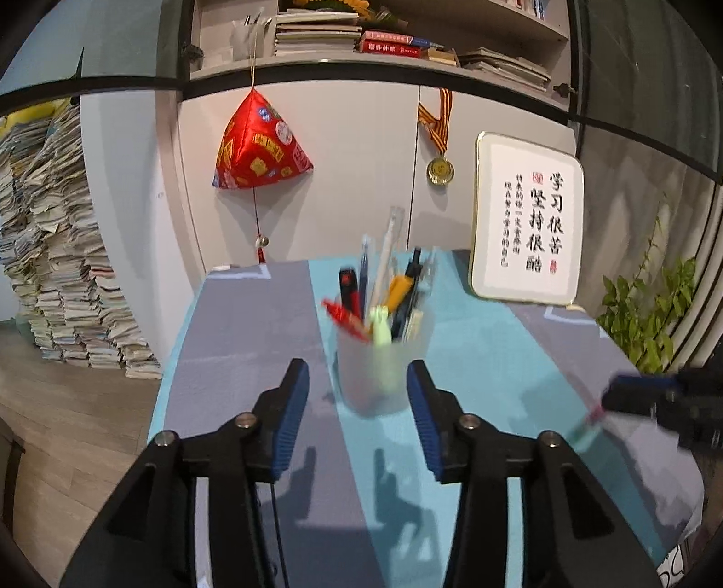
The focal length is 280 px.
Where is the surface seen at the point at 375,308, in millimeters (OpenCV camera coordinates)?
(11, 11, 218)

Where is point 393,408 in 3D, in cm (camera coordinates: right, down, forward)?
(2.7, 9.5, 22.2)

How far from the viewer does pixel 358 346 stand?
6.95 inches

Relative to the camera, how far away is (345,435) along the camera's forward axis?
0.210 meters

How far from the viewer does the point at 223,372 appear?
0.827ft

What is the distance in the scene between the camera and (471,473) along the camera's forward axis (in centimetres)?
5.4

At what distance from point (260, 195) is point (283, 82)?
254mm

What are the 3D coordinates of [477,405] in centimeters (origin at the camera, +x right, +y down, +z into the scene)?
(10.8, 10.4, 23.2)

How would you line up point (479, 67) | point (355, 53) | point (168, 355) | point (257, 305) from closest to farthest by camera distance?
point (257, 305)
point (355, 53)
point (479, 67)
point (168, 355)

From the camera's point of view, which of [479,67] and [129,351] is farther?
[129,351]

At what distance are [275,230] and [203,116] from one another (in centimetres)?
31.6

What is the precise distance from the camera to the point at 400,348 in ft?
0.581

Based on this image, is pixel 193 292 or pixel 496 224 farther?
pixel 193 292

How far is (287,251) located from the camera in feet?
2.125

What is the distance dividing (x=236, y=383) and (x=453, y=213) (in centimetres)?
61.9

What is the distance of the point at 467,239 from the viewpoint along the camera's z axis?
2.348 ft

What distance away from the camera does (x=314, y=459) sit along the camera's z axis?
0.190m

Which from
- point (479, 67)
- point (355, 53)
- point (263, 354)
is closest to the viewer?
point (263, 354)

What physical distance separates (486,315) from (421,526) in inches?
10.46

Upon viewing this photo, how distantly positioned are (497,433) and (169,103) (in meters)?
0.684

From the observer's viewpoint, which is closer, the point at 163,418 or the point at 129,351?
the point at 163,418

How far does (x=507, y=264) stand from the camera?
0.353 metres

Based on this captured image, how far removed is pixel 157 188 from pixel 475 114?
717mm
